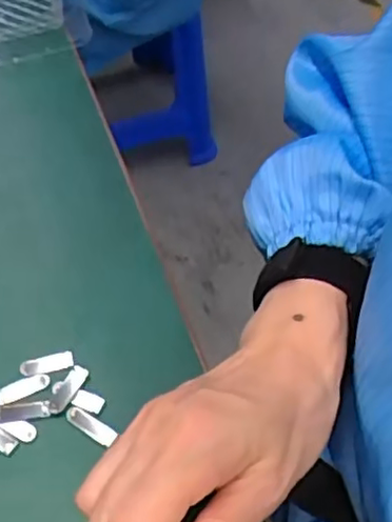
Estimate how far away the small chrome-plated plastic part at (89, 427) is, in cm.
33.3
